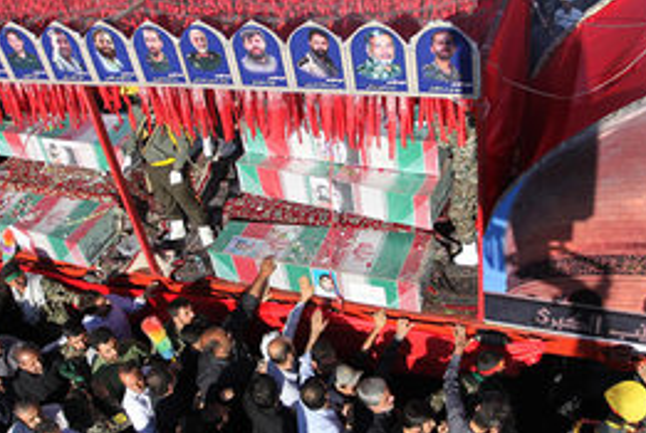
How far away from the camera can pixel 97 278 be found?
740cm

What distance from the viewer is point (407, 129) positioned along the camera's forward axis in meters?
5.79

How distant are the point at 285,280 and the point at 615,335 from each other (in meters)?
3.00

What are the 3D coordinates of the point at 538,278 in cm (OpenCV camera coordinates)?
(184, 53, 580)

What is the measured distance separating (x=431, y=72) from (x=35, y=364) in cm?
383

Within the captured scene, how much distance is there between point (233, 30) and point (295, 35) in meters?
0.74

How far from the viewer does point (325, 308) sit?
6510 mm

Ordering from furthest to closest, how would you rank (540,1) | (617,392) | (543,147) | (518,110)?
(540,1) > (518,110) > (543,147) > (617,392)

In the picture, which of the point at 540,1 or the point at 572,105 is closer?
the point at 572,105

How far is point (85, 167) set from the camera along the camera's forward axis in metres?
8.59

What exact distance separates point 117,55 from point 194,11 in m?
0.98

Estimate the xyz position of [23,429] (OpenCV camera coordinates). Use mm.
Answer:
(-2230, 1588, 5190)

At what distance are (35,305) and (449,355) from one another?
412 centimetres

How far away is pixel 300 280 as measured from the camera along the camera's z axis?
659 centimetres

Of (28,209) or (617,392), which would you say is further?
(28,209)

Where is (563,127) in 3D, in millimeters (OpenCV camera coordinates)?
(2172, -805, 6135)

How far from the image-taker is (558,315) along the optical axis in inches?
220

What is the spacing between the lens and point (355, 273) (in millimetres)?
6244

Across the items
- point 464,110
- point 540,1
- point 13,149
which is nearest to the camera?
point 464,110

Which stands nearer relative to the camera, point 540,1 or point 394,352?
point 394,352

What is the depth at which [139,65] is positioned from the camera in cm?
581

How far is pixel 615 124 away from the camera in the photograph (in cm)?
539

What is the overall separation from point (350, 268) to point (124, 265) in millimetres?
2706
